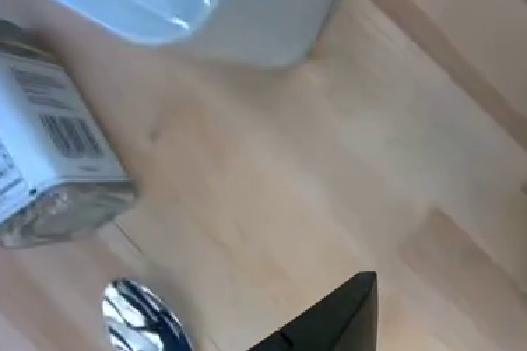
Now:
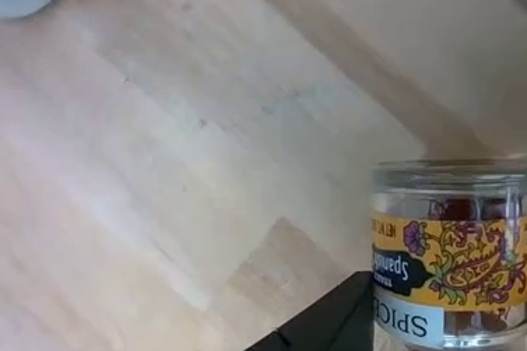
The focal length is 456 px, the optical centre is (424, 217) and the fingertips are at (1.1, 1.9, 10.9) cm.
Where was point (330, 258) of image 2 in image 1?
[470, 237]
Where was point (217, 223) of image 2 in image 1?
[390, 209]
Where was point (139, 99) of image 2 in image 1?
[345, 121]
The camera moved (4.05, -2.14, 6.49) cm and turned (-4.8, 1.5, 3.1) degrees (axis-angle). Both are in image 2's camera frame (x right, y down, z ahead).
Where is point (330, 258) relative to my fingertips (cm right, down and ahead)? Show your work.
Same point in image 1: (470, 237)
Lens distortion: small
Without the rotation = (470, 237) rotated by (4.8, -1.5, -3.1) degrees = (458, 197)
Shift in x = 458 - 330 = 128 px
Pixels from centre = 458 - 424 = 34 px
Depth = (focal length · move right - pixels from centre · move ahead) / shift = (456 · 4.05 - 34 · 6.49) / 128 = (1846.8 - 220.66) / 128 = 1626.14 / 128 = 12.7 cm
Right of the camera = (x - centre x) · depth / focal length = (330 - 424) · 12.7 / 456 = -2.6 cm
Down from the camera = (y - centre y) · depth / focal length = (258 - 217) · 12.7 / 456 = 1.1 cm
Offset = (right, down, depth) - fingertips = (-2.6, 1.1, 12.7) - (1.1, 1.9, 10.9) = (-3.7, -0.8, 1.8) cm
Between the fingers? no
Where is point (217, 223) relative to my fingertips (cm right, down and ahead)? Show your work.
Same point in image 1: (390, 209)
Lens distortion: small
Without the rotation = (390, 209) rotated by (4.8, -1.5, -3.1) degrees = (376, 173)
Shift in x = 376 - 217 = 159 px
Pixels from centre = 376 - 424 = -48 px
Depth = (focal length · move right - pixels from centre · move ahead) / shift = (456 · 4.05 - (-48) · 6.49) / 159 = (1846.8 - (-311.52)) / 159 = 2158.32 / 159 = 13.6 cm
Right of the camera = (x - centre x) · depth / focal length = (217 - 424) · 13.6 / 456 = -6.2 cm
Down from the camera = (y - centre y) · depth / focal length = (223 - 217) · 13.6 / 456 = 0.2 cm
Offset = (right, down, depth) - fingertips = (-6.2, 0.2, 13.6) - (1.1, 1.9, 10.9) = (-7.3, -1.7, 2.7) cm
Between the fingers? no
